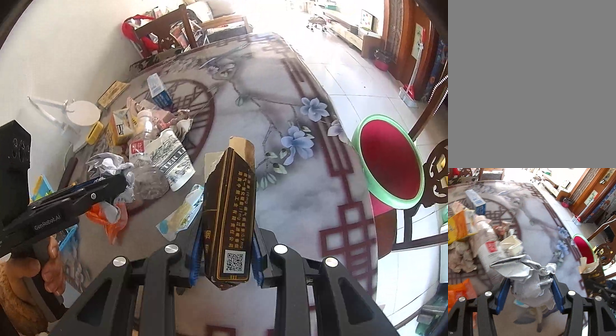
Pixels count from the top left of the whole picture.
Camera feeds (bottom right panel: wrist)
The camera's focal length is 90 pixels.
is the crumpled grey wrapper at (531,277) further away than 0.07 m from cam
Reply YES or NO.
YES
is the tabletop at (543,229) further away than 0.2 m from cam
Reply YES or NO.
YES
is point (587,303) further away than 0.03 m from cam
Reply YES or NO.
YES
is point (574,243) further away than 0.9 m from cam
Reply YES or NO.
NO
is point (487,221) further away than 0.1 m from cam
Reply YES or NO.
YES
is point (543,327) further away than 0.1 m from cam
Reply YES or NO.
YES
